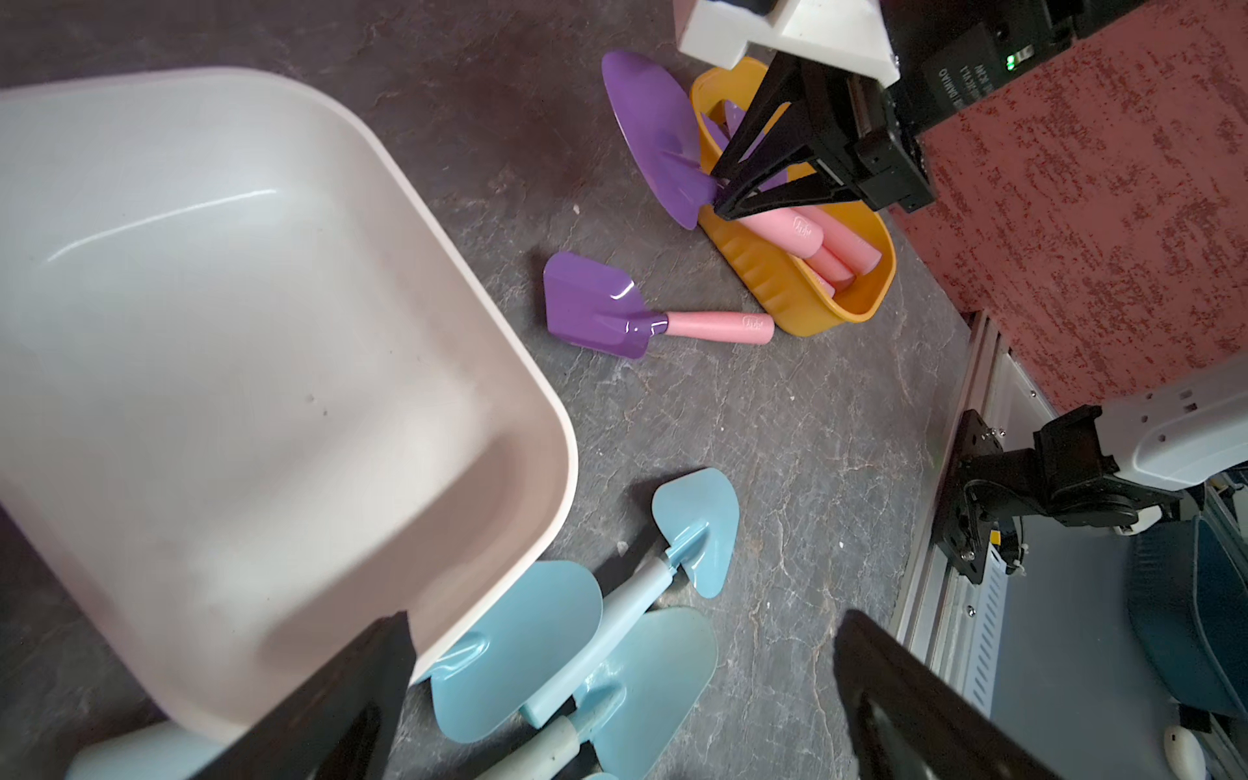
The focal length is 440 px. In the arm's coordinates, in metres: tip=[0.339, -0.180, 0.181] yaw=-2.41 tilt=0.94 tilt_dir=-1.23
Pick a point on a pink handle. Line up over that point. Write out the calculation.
Pink handle: pixel (712, 326)
Going straight down, the gripper lands at: (504, 604)
Error right in the picture: about 0.163 m
Error up in the picture: about 0.184 m
Picture right, in the arm's axes = (cos(yaw), sin(yaw)) = (cos(-2.41), sin(-2.41)) = (-0.744, -0.668)
Picture up, in the arm's axes = (-sin(yaw), cos(yaw)) = (0.668, -0.744)
Move = error right * picture right + error up * picture up = 0.163 * (-0.744, -0.668) + 0.184 * (0.668, -0.744) = (0.002, -0.246) m
Target = tip + move = (0.339, -0.180) + (0.002, -0.246) = (0.341, -0.426) m
Length of the move = sqrt(0.002^2 + (-0.246)^2) = 0.246 m
Lined up before moving (within 0.02 m)? 0.246 >= 0.02, so no
